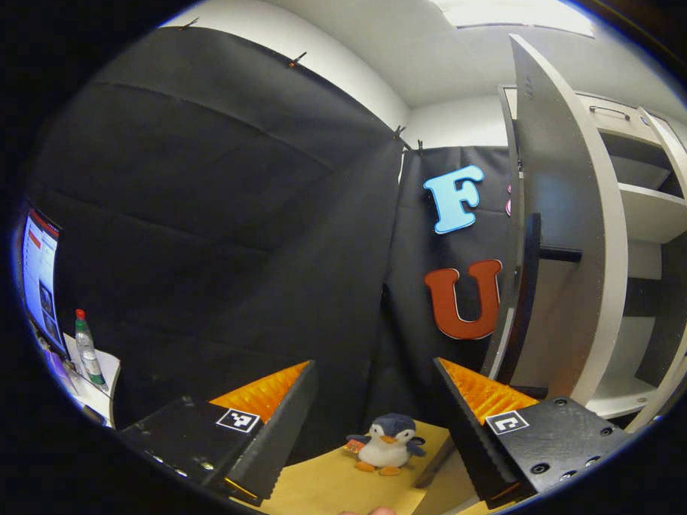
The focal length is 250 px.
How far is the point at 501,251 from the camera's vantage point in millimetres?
915

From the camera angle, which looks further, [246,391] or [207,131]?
[207,131]

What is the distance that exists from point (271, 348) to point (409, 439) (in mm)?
513

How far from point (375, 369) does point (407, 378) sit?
0.541 feet

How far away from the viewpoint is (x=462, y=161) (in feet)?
3.684

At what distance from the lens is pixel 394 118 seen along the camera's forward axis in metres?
1.858

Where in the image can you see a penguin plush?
(384, 445)

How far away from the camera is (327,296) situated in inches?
34.48

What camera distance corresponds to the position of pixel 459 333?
0.937m

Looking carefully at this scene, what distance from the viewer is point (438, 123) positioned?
1.779m

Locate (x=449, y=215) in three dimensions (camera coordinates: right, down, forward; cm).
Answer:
(51.6, -24.1, 111.2)

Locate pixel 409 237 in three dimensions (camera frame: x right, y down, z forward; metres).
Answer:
(0.321, -0.111, 1.173)

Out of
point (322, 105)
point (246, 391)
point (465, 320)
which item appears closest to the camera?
point (246, 391)

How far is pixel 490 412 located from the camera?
0.069 m

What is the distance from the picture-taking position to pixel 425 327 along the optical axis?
3.442ft

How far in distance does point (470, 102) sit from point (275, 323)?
2.473 metres

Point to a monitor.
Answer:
(39, 274)

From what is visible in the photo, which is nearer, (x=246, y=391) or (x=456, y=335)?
(x=246, y=391)

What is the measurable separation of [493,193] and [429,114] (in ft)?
4.991

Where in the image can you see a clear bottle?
(84, 353)
